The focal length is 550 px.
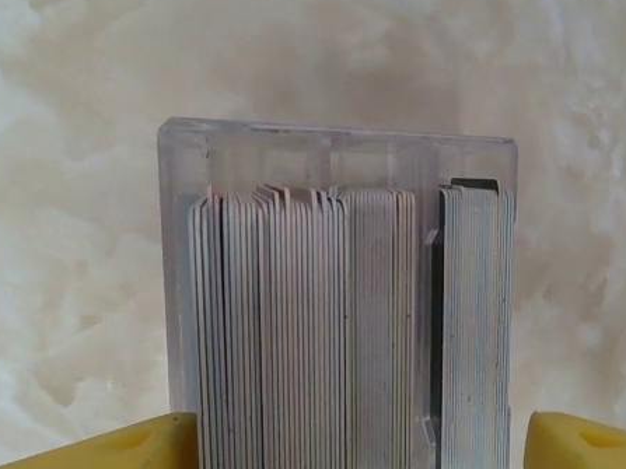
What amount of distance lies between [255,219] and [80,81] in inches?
3.50

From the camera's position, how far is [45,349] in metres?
0.15

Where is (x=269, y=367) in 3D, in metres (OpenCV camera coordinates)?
(-0.007, 0.021, 0.087)

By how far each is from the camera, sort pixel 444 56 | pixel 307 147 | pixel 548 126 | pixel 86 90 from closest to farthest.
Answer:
pixel 86 90 < pixel 307 147 < pixel 444 56 < pixel 548 126

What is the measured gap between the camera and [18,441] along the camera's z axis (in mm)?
149

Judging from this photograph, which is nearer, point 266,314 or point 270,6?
point 266,314

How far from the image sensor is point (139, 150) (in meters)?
0.15

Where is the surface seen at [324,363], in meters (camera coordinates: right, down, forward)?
(0.002, 0.021, 0.090)

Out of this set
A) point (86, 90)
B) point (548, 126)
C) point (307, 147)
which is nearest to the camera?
point (86, 90)

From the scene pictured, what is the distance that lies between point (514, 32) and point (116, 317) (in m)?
0.17

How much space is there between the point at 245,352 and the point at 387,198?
0.114 ft

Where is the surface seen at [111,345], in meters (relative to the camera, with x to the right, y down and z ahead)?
(-0.055, 0.030, 0.156)

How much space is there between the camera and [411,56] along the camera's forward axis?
187 mm

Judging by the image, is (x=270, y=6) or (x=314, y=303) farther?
(x=270, y=6)

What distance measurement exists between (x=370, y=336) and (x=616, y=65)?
8.12 inches

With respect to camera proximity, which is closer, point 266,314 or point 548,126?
point 266,314

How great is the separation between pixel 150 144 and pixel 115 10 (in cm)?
3.6

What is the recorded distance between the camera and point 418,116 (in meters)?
0.19

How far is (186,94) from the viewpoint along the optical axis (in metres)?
0.16

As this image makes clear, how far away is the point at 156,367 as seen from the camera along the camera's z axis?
0.16m

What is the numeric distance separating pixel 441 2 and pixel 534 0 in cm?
4.6

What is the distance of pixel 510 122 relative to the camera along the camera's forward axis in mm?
208

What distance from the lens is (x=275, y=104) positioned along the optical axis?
6.63 inches
